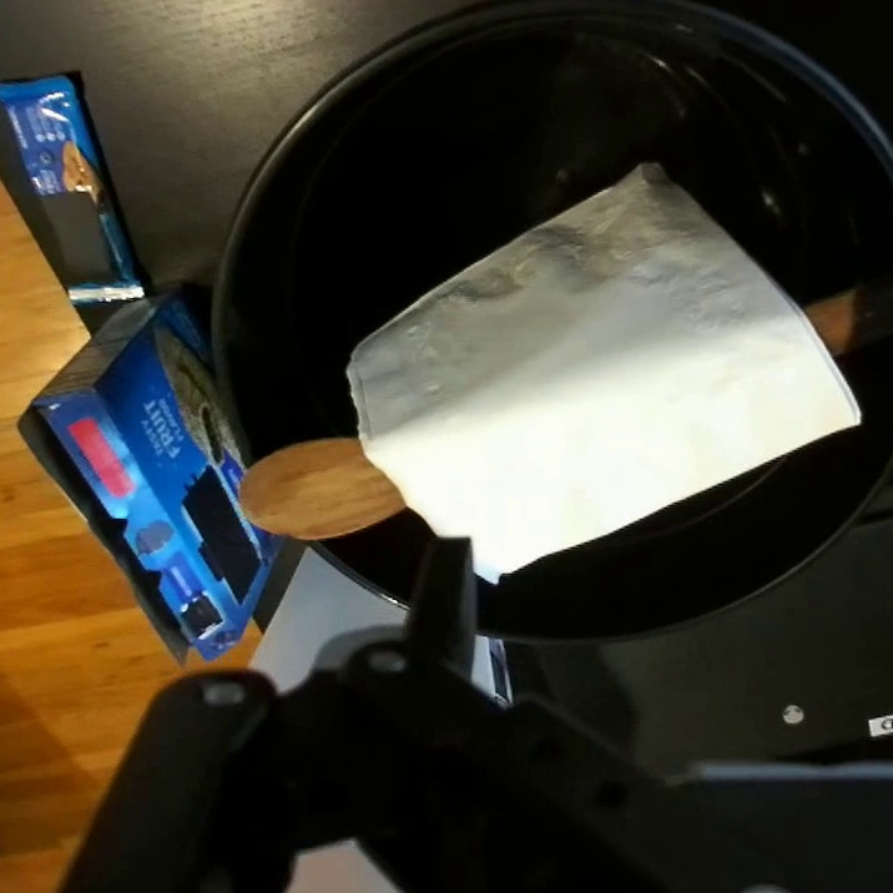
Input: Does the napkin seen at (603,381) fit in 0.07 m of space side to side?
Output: no
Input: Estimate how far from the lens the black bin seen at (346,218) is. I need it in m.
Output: 0.413 m
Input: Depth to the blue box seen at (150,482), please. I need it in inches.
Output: 21.5 in
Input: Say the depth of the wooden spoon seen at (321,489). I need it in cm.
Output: 36.9 cm
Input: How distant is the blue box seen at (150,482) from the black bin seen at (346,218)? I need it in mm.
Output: 233 mm
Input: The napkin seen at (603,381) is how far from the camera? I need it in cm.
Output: 32.6 cm
